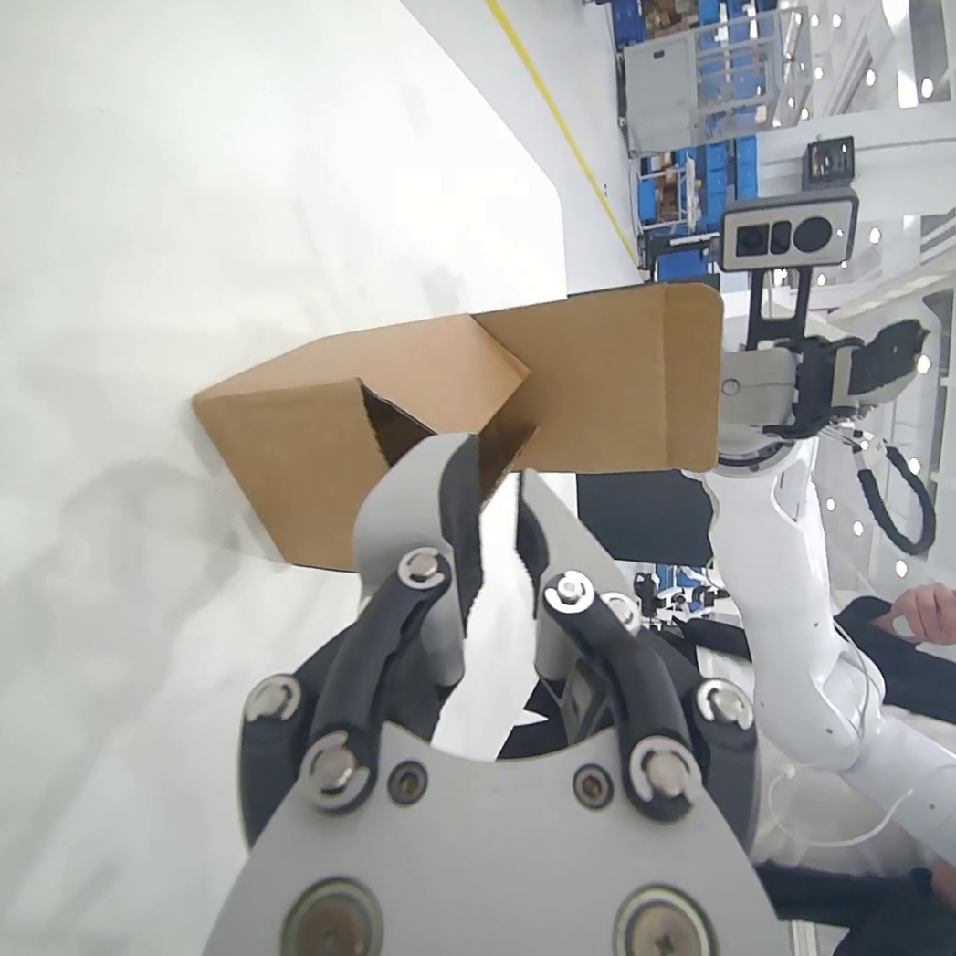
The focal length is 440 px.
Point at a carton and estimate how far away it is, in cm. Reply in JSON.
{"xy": [313, 446], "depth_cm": 15.0}
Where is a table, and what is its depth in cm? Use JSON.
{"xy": [159, 220], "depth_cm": 14.9}
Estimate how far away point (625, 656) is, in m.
0.07
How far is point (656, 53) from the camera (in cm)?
464.7
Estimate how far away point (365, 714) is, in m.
0.06
